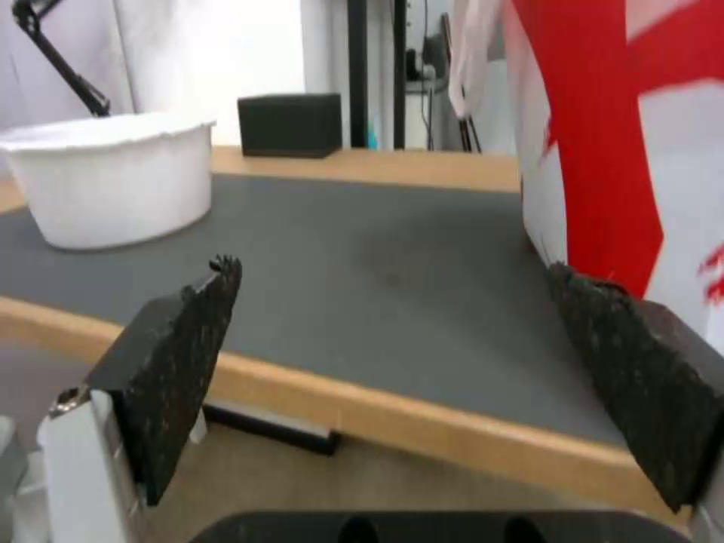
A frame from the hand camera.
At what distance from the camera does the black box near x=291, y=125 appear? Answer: That's 77.9 cm.
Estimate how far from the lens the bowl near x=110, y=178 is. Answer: Roughly 37.9 cm from the viewpoint.
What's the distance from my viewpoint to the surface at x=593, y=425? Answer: The surface at x=593, y=425 sits about 21.1 cm away.
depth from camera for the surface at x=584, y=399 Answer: Approximately 22.7 cm.
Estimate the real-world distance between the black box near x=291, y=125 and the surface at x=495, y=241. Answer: Around 51.6 cm, point to point.
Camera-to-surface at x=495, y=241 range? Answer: I'd estimate 41.9 cm.
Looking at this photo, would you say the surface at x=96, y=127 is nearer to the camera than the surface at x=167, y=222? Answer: No.
